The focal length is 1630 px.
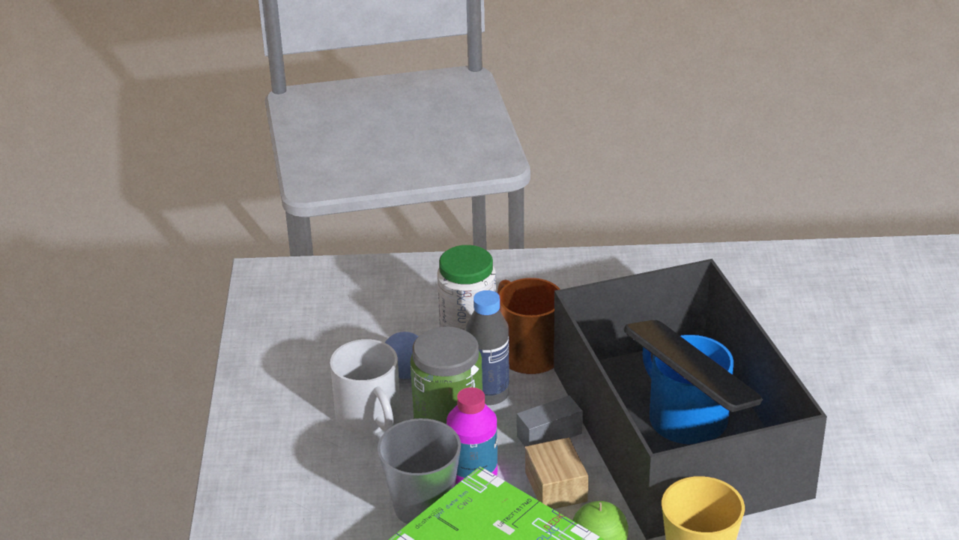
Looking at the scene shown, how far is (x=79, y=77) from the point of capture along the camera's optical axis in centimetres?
409.9

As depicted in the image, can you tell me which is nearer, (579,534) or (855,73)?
(579,534)

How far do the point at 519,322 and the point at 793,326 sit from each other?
1.184 ft

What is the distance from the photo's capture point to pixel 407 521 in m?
1.77

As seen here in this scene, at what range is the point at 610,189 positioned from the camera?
3640 mm

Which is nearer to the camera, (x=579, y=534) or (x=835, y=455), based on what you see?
(x=579, y=534)

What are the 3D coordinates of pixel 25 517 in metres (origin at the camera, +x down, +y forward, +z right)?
(0.431, 2.848, -0.793)

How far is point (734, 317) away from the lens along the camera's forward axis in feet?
6.27

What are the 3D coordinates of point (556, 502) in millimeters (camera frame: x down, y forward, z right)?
(254, 1784, 84)

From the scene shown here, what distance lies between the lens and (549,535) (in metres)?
1.68

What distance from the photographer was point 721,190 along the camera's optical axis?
11.904ft

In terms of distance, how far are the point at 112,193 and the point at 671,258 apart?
186.3 cm

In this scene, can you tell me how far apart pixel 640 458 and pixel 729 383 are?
0.15 meters

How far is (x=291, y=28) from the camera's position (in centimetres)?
303.5

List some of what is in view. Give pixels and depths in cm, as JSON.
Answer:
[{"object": "phone", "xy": [693, 364], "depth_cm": 179.3}, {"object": "cup", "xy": [418, 456], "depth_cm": 179.9}]

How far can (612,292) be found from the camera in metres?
1.93

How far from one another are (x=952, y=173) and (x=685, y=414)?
203.9cm

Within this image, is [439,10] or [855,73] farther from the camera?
[855,73]
